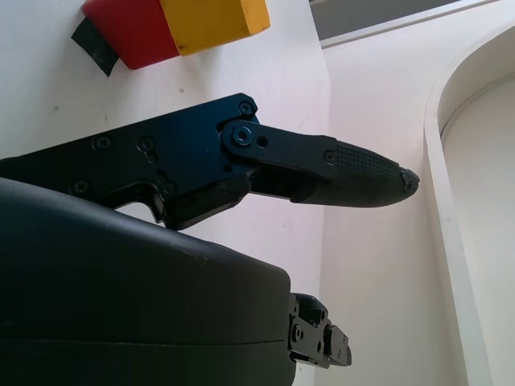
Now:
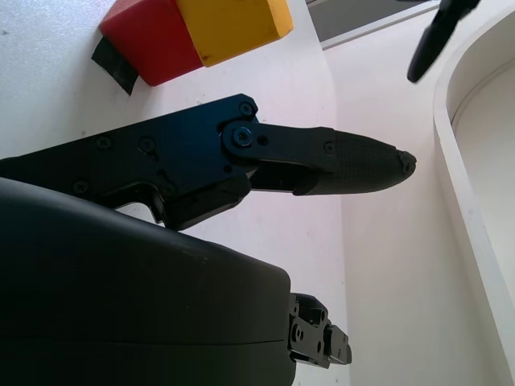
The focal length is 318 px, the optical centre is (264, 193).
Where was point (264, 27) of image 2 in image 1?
[236, 23]
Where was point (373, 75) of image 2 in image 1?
[371, 78]
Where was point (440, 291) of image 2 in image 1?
[413, 293]
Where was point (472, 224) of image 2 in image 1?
[448, 231]
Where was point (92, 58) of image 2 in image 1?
[72, 37]
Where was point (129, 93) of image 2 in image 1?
[107, 74]
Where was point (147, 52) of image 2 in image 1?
[128, 37]
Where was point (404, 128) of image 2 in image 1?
[395, 132]
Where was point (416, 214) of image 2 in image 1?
[398, 217]
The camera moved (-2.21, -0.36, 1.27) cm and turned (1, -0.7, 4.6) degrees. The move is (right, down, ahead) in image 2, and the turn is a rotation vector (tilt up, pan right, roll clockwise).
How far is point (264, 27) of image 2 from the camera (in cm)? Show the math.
Same point in image 1: (236, 23)
Lens distortion: small
With the camera's turn undone = (236, 23) rotated by (-1, 0.7, -4.6) degrees = (227, 33)
Parallax in x = 227 - 264 = -37 px
Pixels from centre = 227 - 264 = -37 px
Depth = (focal length * move right - pixels from centre * move ahead) / parallax = (318 * (-2.21) - (-37) * 1.27) / (-37) = (-702.78 - (-46.99)) / (-37) = -655.79 / (-37) = 17.7 cm
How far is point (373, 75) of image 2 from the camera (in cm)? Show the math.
Same point in image 1: (371, 78)
Lens distortion: small
With the camera's turn undone = (371, 78) rotated by (-1, 0.7, -4.6) degrees = (365, 75)
Parallax in x = 365 - 373 = -8 px, too small to triangulate
Depth ≈ 99.8 cm
